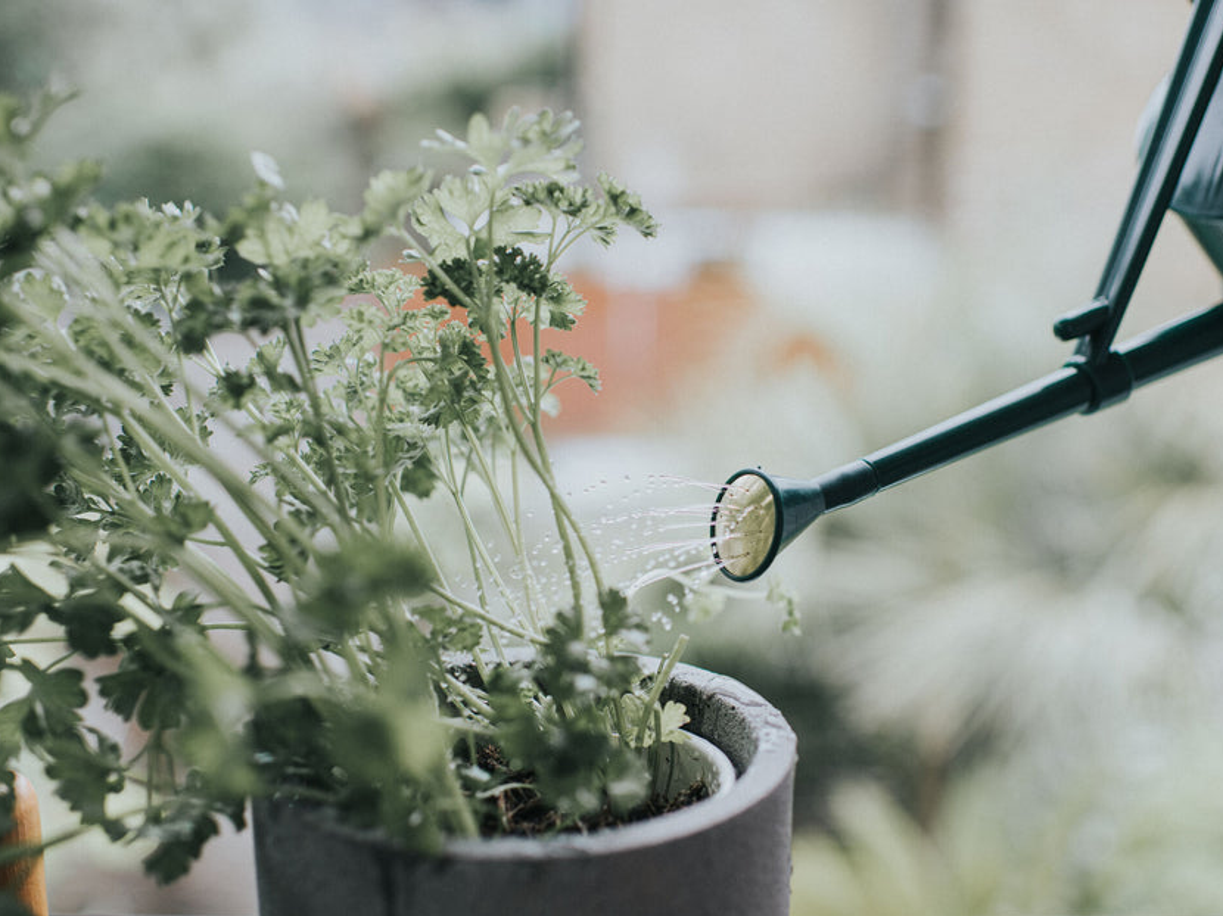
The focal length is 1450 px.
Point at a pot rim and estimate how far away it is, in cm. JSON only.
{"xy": [644, 834], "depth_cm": 36.6}
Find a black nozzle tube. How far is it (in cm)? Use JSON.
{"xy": [1063, 393], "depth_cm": 43.9}
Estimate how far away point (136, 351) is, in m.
0.403
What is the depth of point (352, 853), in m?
0.362
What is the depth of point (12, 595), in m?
0.376
